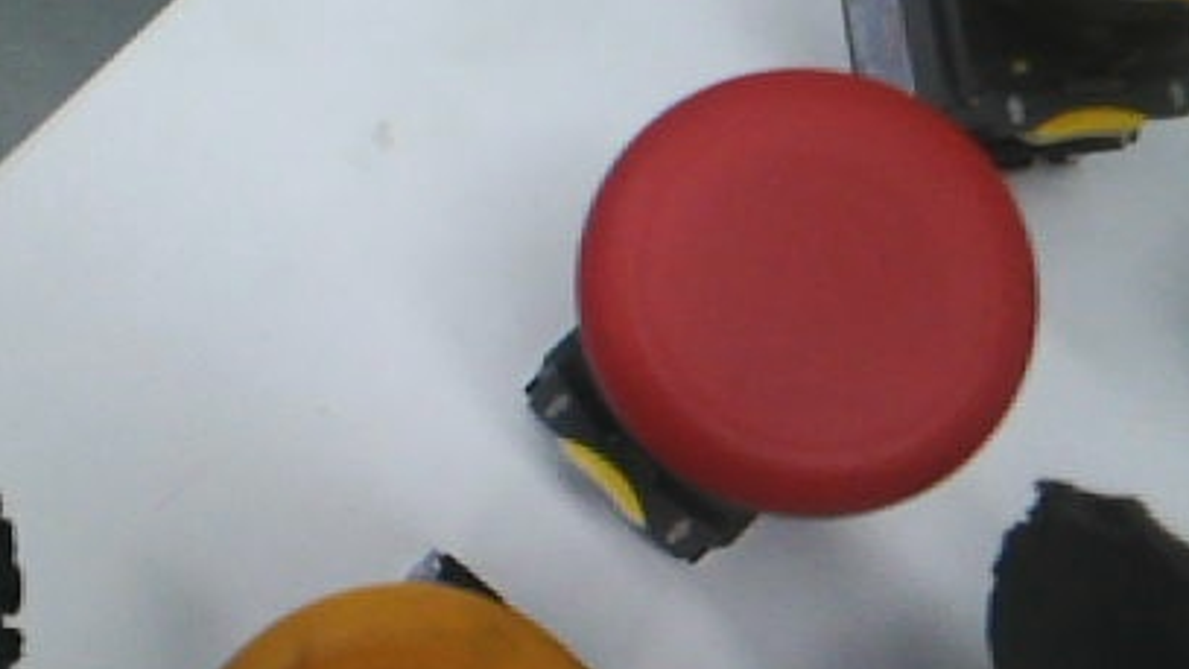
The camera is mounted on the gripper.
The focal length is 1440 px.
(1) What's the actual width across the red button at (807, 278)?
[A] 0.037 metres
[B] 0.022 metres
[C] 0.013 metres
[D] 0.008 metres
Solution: [A] 0.037 metres
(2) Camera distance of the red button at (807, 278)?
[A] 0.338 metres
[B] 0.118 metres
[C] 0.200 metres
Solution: [B] 0.118 metres
